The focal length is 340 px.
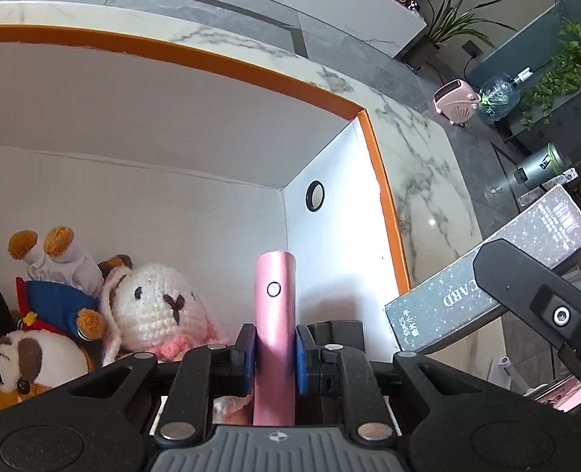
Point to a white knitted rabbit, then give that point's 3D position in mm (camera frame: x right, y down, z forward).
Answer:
(162, 301), at (-63, 32, 155)

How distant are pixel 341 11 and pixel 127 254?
1.66 m

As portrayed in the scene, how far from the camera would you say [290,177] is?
0.28m

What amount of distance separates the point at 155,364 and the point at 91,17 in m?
0.38

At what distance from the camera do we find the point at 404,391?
8.3 centimetres

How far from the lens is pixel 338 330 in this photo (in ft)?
0.57

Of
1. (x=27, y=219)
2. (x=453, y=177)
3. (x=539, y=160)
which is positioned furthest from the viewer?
(x=539, y=160)

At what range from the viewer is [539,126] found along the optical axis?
203.4cm

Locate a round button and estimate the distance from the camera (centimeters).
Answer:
(274, 289), 14.2 centimeters

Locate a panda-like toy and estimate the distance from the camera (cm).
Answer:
(36, 364), 10.6 cm

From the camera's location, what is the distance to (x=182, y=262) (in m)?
0.22

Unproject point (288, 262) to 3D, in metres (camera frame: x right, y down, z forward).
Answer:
(-0.001, 0.012, 0.148)

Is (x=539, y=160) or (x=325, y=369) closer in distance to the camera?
(x=325, y=369)

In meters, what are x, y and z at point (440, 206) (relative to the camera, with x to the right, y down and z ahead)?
(0.209, -0.042, 0.435)

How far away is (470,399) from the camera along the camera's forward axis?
63mm

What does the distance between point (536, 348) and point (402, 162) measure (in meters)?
1.74

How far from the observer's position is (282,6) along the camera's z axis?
1.31m

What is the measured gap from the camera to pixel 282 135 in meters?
0.23

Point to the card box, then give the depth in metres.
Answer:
(441,307), 0.115 metres

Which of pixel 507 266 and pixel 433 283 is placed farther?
pixel 433 283

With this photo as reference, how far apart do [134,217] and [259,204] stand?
0.335 feet
